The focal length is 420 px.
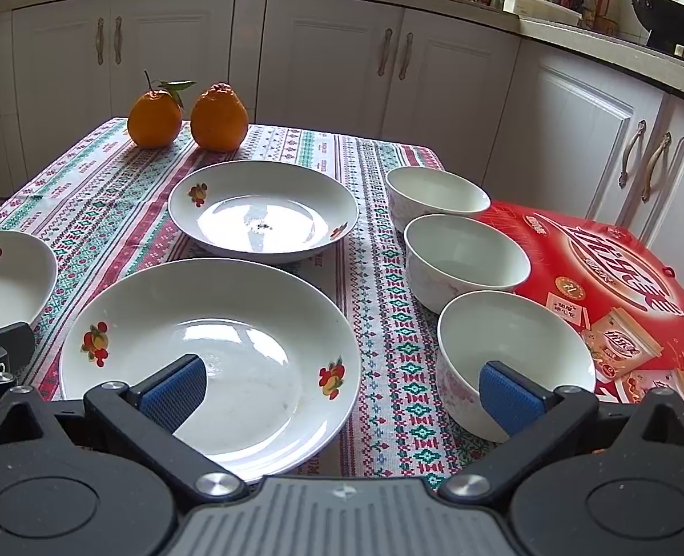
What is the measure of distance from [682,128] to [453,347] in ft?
2.220

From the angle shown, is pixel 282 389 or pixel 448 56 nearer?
pixel 282 389

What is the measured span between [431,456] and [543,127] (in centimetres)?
103.3

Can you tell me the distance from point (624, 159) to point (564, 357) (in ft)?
2.099

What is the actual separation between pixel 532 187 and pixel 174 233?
0.980 m

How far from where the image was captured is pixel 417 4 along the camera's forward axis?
0.972 metres

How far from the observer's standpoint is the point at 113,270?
32.6 cm

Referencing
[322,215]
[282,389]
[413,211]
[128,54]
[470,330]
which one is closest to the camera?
[282,389]

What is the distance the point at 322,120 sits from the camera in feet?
3.933

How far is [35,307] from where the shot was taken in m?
0.260

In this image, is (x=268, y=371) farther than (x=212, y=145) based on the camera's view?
No

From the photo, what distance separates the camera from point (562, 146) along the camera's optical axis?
3.001ft

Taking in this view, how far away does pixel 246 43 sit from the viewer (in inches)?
40.62

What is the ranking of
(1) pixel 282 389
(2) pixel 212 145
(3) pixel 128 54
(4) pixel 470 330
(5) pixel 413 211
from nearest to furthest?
(1) pixel 282 389 → (4) pixel 470 330 → (5) pixel 413 211 → (2) pixel 212 145 → (3) pixel 128 54

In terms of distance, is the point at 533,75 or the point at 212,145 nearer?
the point at 212,145

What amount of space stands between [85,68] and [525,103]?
131.0 centimetres

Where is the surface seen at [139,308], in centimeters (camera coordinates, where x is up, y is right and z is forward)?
(-2.2, -14.1, 27.3)

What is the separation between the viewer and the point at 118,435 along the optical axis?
0.226 ft

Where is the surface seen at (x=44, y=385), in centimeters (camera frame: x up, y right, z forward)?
(-7.2, -19.5, 22.4)

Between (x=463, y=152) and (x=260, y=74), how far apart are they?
2.225 ft

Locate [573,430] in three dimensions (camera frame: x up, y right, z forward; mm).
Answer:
(-31, 46, 73)

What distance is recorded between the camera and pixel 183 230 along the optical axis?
13.16 inches

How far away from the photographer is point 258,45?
1.039 meters
